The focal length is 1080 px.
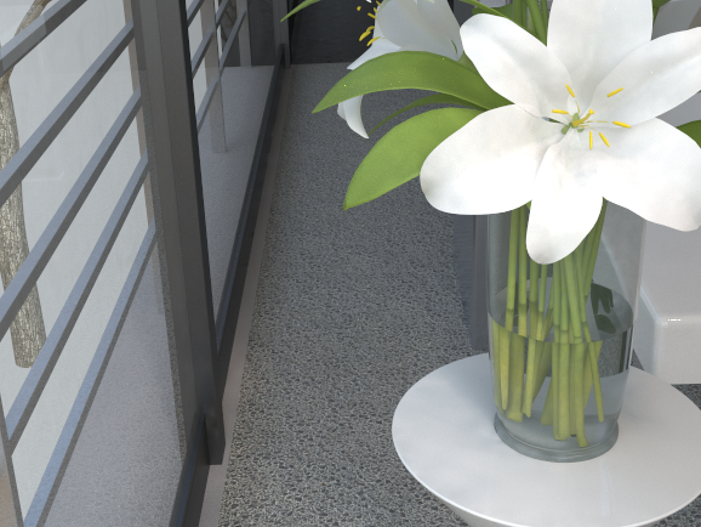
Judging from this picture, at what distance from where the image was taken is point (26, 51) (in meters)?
2.68

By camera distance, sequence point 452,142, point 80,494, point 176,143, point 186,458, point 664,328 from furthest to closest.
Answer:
1. point 80,494
2. point 186,458
3. point 176,143
4. point 664,328
5. point 452,142

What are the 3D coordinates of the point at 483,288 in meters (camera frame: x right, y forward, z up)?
(0.26, 2.10, -0.05)

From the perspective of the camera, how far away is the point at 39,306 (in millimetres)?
8404

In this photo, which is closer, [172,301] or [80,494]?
[172,301]

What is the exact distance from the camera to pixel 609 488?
0.97m

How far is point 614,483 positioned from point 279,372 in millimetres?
1186

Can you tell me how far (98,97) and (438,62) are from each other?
0.72 m

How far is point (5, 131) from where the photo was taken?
27.0 feet

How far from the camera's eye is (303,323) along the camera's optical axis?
89.7 inches

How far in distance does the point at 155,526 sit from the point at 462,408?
1408mm

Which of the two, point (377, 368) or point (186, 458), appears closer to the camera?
point (377, 368)

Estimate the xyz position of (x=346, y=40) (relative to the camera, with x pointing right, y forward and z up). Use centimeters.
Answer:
(-2, 421, 88)

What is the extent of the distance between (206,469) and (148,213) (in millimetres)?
821

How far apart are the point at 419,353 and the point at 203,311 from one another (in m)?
0.58

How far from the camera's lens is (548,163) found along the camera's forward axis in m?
0.75

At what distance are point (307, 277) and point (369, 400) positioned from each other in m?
0.54

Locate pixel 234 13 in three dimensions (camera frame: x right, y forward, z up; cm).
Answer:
(-40, 363, 85)

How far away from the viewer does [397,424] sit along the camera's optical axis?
3.52 feet

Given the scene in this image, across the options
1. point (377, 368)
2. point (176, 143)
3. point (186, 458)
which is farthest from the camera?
point (186, 458)

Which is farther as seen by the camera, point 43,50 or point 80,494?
point 80,494

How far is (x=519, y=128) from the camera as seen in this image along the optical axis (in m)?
0.76

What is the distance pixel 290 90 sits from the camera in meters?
3.91
